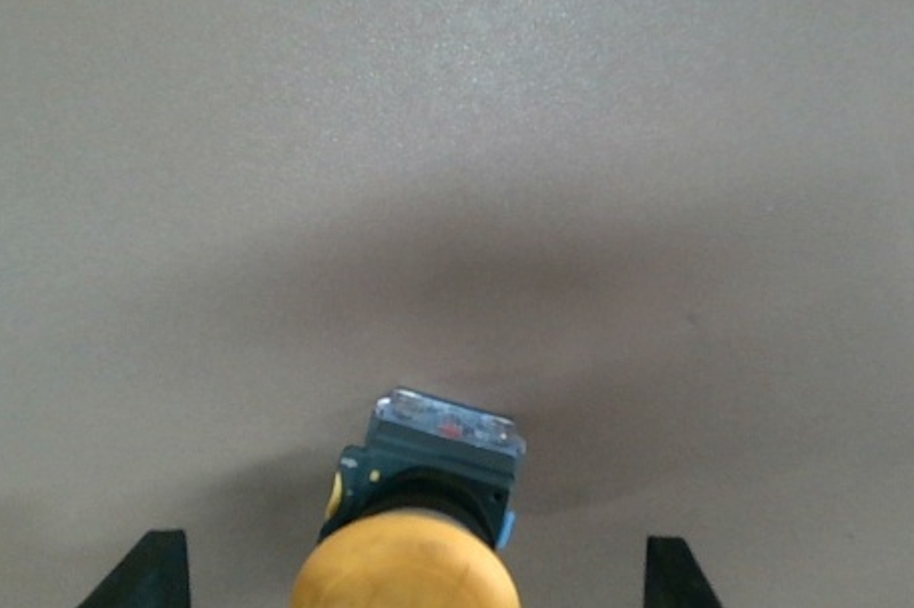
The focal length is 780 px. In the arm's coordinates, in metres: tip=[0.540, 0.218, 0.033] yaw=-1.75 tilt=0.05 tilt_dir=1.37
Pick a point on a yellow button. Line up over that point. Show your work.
Yellow button: pixel (404, 606)
Spot straight below the gripper: (424, 556)
Error right in the picture ≈ 0.000 m
Error up in the picture ≈ 0.010 m (measured parallel to the ground, though from here the point appears below the landing spot)
Picture right, in the arm's axes = (cos(yaw), sin(yaw)) = (cos(-1.75), sin(-1.75)) = (-0.178, -0.984)
Picture up, in the arm's axes = (-sin(yaw), cos(yaw)) = (0.984, -0.178)
Move = error right × picture right + error up × picture up = 0.000 × (-0.178, -0.984) + 0.010 × (0.984, -0.178) = (0.010, -0.002) m
New position = tip + move = (0.540, 0.218) + (0.010, -0.002) = (0.550, 0.216) m
Distance to move = √(0.010² + (-0.002)²) = 0.010 m
Already lined up (within 0.02 m)? 0.010 < 0.02, so yes
